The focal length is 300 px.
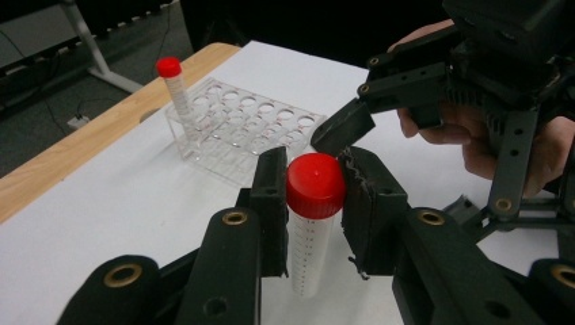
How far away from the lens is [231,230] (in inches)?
2.57

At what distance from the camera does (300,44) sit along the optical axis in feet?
3.938

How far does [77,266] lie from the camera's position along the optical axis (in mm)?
274

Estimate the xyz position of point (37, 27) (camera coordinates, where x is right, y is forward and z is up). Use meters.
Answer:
(-1.146, 1.340, 0.621)

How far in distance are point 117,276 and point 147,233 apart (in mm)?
268

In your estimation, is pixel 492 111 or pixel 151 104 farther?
pixel 151 104

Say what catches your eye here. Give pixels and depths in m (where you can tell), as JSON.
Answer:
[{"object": "clear rack", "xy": [244, 127]}, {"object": "red-capped tube", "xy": [312, 224], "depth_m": 0.092}]

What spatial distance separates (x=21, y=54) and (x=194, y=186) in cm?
157.1

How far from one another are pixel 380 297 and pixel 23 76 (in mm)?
2214

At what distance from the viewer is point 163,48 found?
1.878 meters

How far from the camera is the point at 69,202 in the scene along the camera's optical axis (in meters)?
0.323

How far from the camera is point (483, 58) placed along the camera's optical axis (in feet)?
0.497

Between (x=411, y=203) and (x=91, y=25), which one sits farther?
(x=91, y=25)

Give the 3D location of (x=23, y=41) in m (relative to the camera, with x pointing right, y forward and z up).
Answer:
(-1.190, 1.321, 0.550)

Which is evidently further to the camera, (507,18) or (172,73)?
(172,73)

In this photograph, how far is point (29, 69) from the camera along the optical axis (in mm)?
1723

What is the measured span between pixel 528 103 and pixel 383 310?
7.48 inches

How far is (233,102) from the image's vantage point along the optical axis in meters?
0.327
